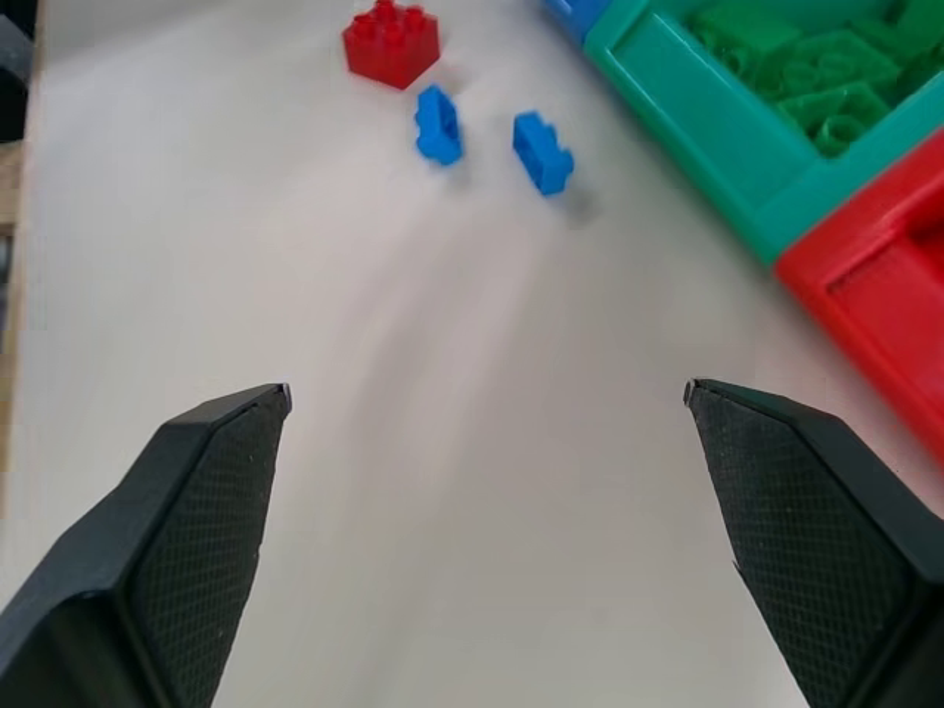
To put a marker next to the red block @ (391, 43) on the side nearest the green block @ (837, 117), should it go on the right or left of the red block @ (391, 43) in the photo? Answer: Right.
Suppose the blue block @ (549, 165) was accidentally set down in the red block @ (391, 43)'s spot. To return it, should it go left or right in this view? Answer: Right.
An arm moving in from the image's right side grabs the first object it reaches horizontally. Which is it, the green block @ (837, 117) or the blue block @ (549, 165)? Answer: The green block.
